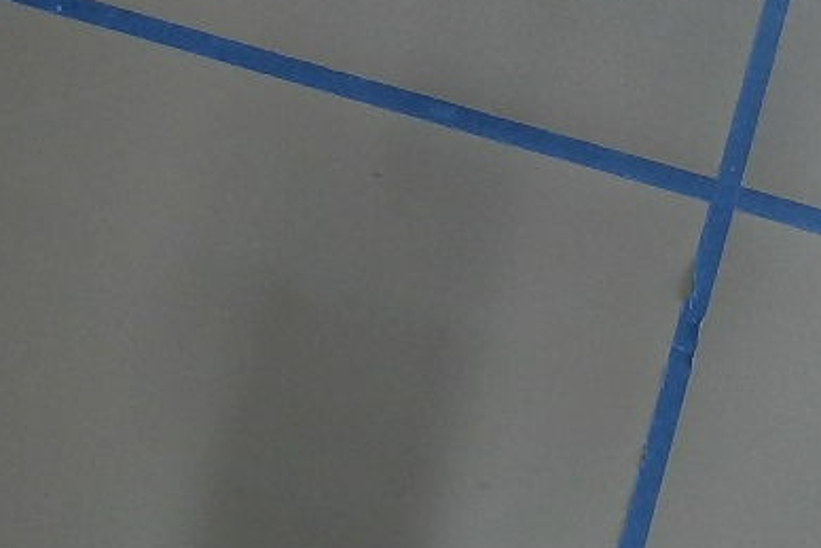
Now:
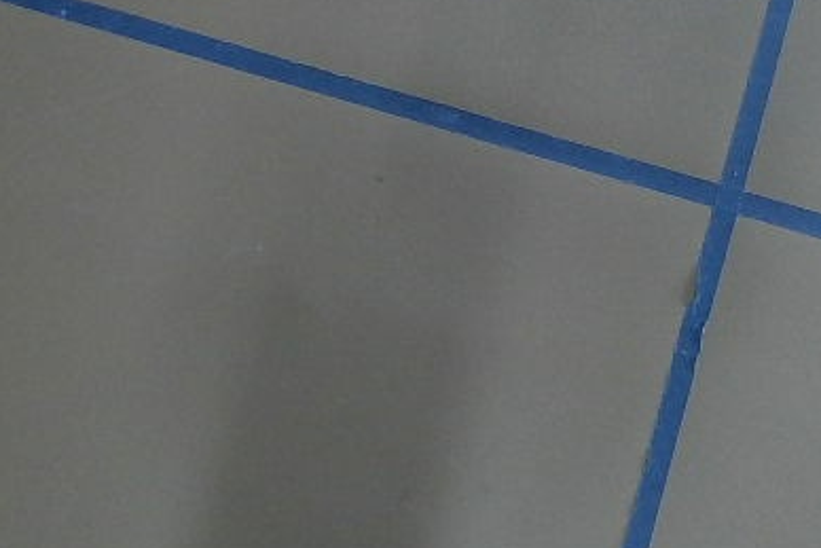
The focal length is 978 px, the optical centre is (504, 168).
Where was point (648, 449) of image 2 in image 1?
[646, 445]
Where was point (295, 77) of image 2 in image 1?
[291, 72]
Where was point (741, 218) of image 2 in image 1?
[739, 214]
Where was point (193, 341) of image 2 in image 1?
[190, 338]
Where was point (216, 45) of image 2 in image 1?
[213, 41]
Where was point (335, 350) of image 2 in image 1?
[332, 346]
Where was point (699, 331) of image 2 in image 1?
[696, 326]
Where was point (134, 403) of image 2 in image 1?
[130, 399]
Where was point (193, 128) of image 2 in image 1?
[189, 123]
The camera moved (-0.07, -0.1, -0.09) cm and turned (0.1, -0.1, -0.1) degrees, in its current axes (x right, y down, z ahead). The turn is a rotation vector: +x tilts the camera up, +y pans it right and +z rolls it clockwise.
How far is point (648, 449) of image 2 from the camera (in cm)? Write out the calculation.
In image 1: (646, 445)
Lens distortion: small
With the camera's turn undone = (646, 445) rotated by (-0.1, 0.1, 0.1) degrees = (647, 447)
Disparity in y = 447 − 449 = -2 px, too small to triangulate
Depth by eye ≈ 38.9 cm
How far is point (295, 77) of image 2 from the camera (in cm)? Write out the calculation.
In image 1: (291, 72)
Lens distortion: small
With the camera's turn undone = (291, 72) rotated by (-0.1, 0.1, 0.1) degrees = (293, 73)
Disparity in y = 73 − 77 = -4 px, too small to triangulate
Depth by eye ≈ 40.8 cm
